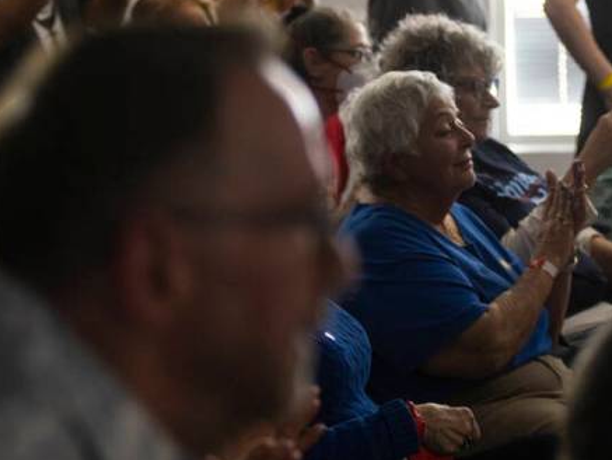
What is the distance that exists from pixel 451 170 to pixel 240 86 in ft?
14.3

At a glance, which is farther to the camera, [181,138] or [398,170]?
[398,170]

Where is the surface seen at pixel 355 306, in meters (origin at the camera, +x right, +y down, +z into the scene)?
(0.08, 0.12, 5.71)

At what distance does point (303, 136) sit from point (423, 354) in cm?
398

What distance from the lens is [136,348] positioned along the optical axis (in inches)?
66.5

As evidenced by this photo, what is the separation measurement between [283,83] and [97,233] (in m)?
0.16

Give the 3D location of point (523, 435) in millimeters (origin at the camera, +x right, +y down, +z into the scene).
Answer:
(337, 319, 5665)

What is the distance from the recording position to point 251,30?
1.89 metres

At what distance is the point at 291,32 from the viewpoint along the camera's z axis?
8.34 metres

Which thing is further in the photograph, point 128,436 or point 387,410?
point 387,410

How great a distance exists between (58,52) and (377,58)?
19.0 ft

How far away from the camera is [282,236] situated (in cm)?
173

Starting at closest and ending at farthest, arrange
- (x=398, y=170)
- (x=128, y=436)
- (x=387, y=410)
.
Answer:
(x=128, y=436), (x=387, y=410), (x=398, y=170)

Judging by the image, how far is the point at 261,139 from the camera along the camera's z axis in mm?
1735

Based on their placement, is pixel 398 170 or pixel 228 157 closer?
pixel 228 157

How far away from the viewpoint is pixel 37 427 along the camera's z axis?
1.61 m

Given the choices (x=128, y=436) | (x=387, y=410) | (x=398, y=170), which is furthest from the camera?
(x=398, y=170)

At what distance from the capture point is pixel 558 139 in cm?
1345

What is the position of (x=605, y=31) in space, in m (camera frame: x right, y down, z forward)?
(0.75, -0.49, 9.08)

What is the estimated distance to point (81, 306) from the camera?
169 cm

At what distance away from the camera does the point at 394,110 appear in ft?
20.0

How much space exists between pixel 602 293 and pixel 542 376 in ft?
4.63

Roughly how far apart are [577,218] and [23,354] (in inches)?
186
